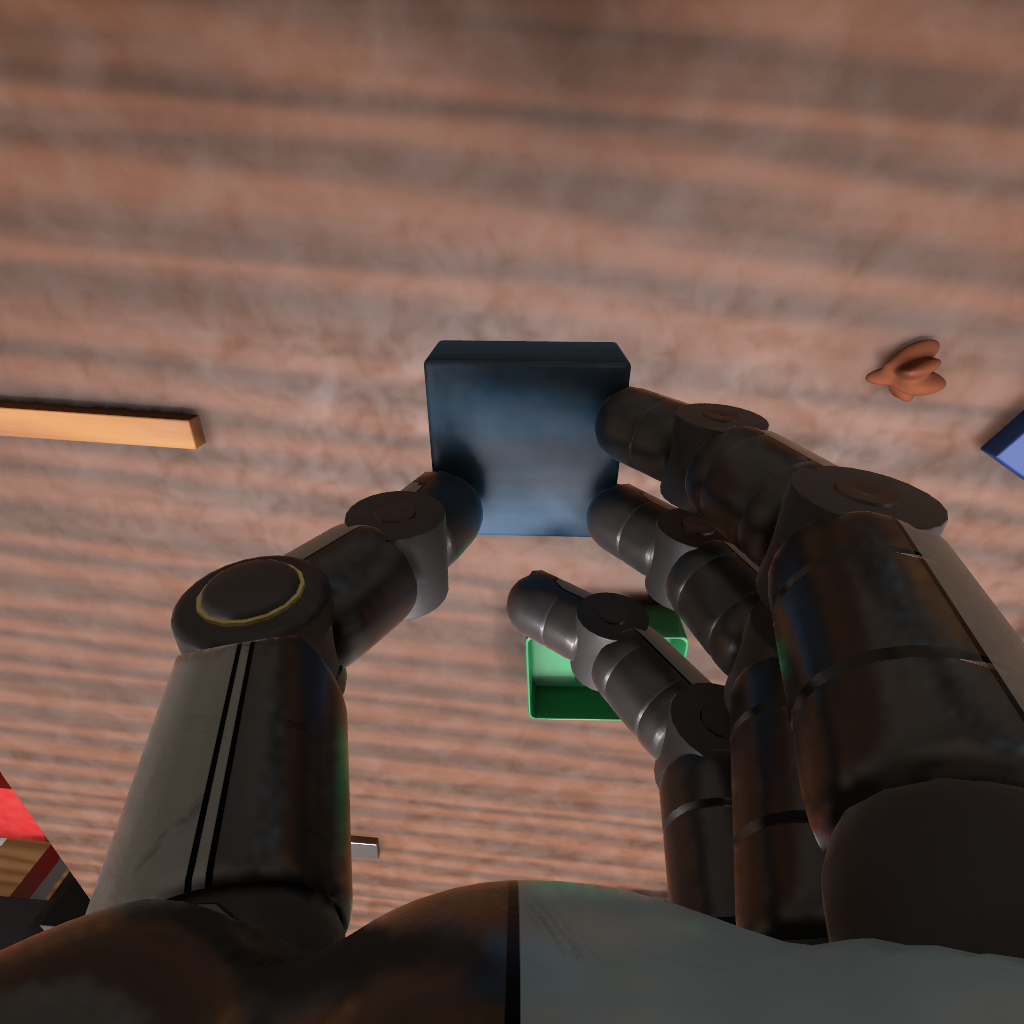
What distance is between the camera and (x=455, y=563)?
568 mm

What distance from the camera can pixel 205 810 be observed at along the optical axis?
6.4 cm

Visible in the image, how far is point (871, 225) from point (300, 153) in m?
0.437

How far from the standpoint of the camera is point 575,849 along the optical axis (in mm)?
831

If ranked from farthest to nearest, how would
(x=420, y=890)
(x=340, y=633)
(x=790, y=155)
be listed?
(x=420, y=890)
(x=790, y=155)
(x=340, y=633)

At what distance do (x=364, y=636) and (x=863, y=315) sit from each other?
0.484 metres

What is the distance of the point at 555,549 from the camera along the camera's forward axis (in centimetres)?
55.1

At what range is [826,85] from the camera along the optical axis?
0.353m

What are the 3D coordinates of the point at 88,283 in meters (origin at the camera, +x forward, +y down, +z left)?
(0.444, -0.198, 0.366)

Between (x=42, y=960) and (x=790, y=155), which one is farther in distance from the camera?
(x=790, y=155)

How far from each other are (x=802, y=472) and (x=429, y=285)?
402 millimetres

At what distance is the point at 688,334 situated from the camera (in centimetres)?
43.7

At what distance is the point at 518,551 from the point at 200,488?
34.1 cm

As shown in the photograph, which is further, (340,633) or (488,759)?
(488,759)

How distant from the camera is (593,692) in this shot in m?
0.631

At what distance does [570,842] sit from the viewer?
32.38 inches

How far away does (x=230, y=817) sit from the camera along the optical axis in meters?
0.063

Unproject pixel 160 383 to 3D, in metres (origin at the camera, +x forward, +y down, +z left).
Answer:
(0.485, -0.121, 0.332)

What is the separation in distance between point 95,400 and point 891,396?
73.9 cm

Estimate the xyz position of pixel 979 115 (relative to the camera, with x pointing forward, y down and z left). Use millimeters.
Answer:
(356, -275, -324)

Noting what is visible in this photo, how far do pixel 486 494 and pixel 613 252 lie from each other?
0.327 m

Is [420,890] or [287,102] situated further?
[420,890]

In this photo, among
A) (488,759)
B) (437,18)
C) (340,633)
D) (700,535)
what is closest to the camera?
(340,633)
